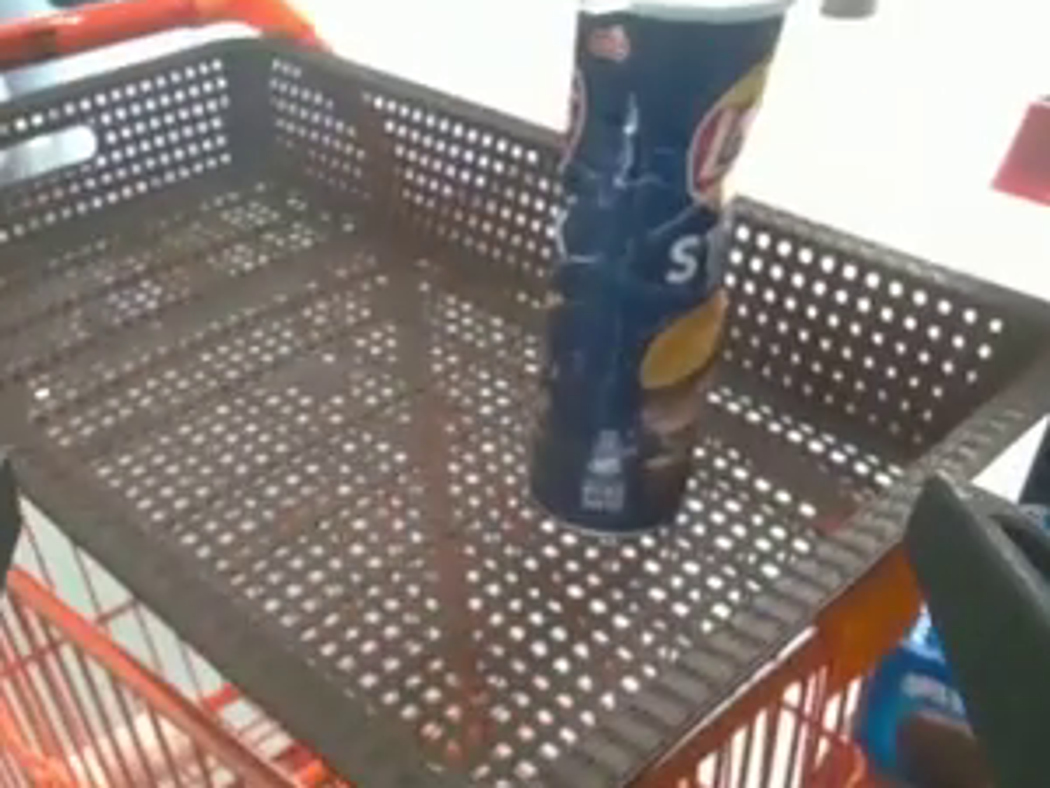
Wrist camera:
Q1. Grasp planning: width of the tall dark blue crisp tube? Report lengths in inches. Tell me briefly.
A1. Looks like 2.1 in.

